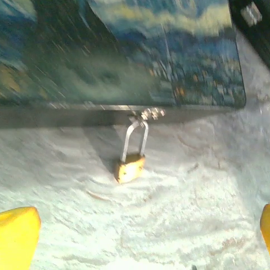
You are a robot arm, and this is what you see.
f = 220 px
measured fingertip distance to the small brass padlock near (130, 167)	13 cm.
